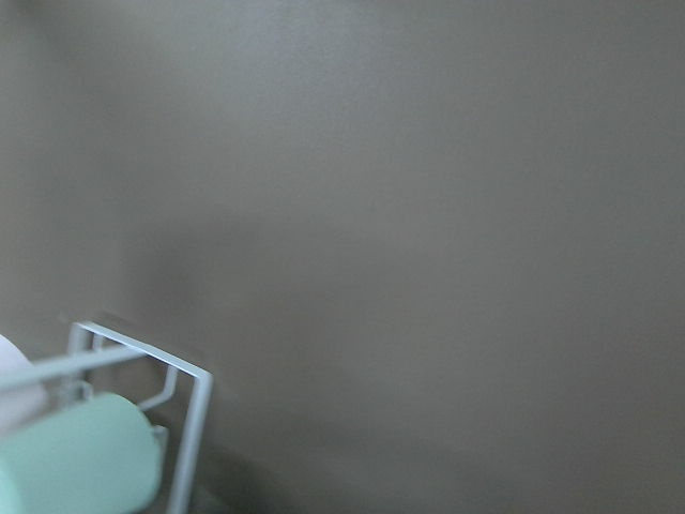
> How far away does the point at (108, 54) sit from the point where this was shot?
About 443 millimetres from the camera.
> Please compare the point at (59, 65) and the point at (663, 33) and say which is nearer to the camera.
The point at (663, 33) sits closer.
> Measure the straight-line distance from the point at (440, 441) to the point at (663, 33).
Close to 268 millimetres.
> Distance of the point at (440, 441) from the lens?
332 millimetres from the camera.
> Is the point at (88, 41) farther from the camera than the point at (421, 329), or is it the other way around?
The point at (88, 41), I'd say.
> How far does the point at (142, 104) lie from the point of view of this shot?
431 millimetres or so.
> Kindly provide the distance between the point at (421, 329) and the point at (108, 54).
Somewhere around 365 millimetres.
